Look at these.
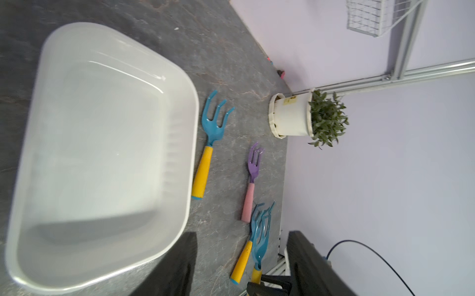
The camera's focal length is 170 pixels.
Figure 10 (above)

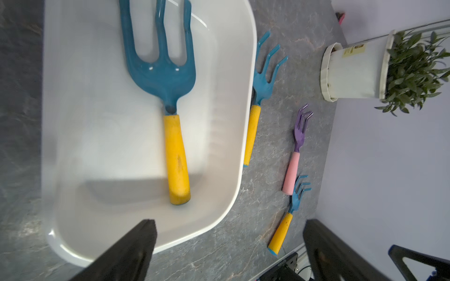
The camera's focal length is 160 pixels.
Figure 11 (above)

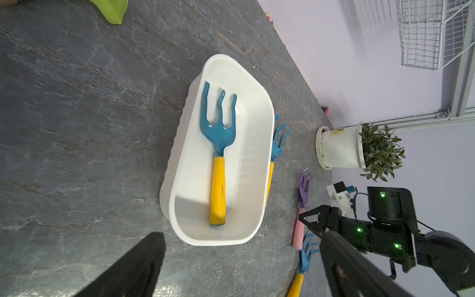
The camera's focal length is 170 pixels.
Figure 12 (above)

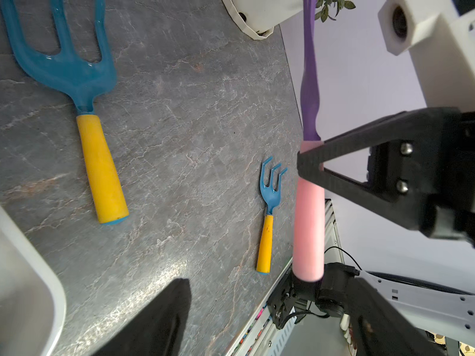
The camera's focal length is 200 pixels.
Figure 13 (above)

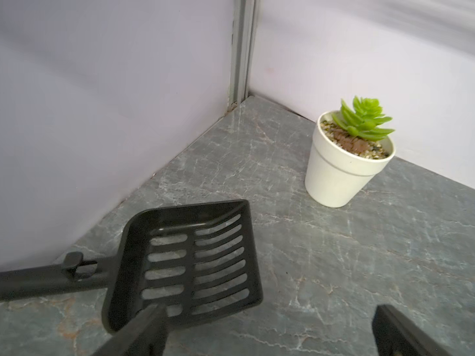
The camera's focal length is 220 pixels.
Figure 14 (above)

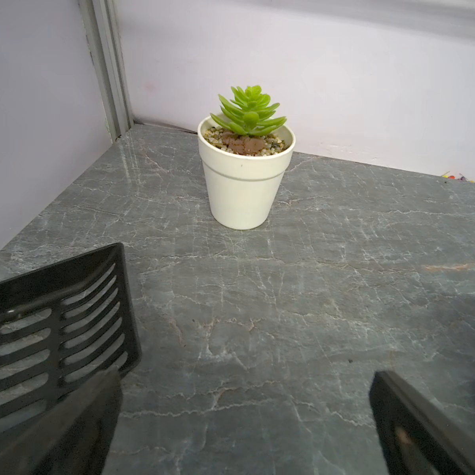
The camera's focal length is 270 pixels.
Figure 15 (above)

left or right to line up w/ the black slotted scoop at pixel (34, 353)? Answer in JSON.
{"result": "left"}

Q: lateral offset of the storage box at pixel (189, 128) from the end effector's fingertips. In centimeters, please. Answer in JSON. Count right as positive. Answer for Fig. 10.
{"right_cm": -7.7}

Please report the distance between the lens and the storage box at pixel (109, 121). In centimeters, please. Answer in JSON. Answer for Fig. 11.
{"result_cm": 15.5}

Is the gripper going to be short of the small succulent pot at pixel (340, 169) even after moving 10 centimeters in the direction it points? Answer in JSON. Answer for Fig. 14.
{"result": true}

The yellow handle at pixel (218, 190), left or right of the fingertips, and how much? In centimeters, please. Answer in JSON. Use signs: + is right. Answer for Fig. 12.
{"right_cm": -3.3}

